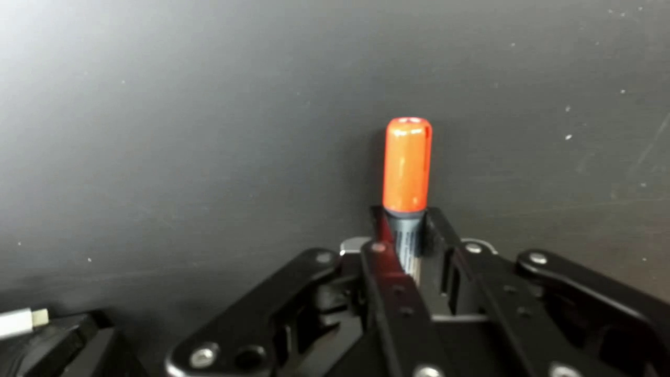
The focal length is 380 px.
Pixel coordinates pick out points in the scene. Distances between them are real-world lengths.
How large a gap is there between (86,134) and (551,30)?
204 mm

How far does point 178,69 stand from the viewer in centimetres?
16.1

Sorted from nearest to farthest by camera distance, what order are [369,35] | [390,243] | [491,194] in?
[390,243], [369,35], [491,194]

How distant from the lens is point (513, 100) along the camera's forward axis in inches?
6.70

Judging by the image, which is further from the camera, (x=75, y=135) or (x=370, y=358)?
(x=75, y=135)

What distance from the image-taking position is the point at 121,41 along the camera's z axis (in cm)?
15.6

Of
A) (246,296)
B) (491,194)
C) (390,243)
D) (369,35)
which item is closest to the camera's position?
(246,296)

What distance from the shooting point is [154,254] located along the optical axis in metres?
0.19

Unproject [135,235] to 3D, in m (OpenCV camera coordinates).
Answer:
(-0.098, 0.022, 0.188)

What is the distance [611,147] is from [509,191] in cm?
4.9

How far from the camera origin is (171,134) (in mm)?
170

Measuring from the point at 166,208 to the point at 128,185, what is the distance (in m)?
0.02

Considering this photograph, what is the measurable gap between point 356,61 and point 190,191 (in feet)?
0.32

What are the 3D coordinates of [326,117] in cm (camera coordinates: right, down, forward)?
(-0.5, -3.2, 17.0)

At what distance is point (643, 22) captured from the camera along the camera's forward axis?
0.527 ft

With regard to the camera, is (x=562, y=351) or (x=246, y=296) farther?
(x=246, y=296)

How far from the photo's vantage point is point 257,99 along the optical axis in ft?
0.55

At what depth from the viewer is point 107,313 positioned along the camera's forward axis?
0.667 feet

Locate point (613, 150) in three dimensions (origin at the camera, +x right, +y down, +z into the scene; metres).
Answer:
(0.129, -0.019, 0.180)

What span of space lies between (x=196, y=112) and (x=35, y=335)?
0.14 m

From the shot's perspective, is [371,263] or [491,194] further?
[491,194]

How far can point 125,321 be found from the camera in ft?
0.67

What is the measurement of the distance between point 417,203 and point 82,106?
148mm
